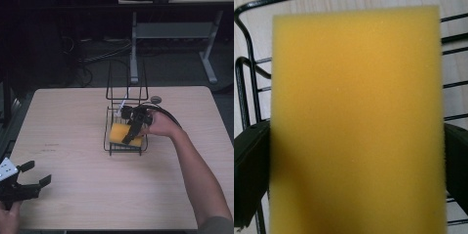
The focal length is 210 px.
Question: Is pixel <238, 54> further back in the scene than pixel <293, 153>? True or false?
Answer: True.

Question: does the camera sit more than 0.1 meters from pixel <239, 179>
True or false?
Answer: False.

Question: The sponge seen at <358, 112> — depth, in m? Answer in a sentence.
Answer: As far as I can tell, the sponge seen at <358, 112> is 0.078 meters from the camera.

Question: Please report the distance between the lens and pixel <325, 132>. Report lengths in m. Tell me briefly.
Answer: Pixel <325, 132> is at a depth of 0.079 meters.

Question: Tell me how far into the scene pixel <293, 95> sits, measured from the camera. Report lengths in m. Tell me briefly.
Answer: Measured from the camera, pixel <293, 95> is 0.079 meters away.

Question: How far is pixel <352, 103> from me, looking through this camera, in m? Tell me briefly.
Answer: Pixel <352, 103> has a depth from the camera of 0.078 meters.

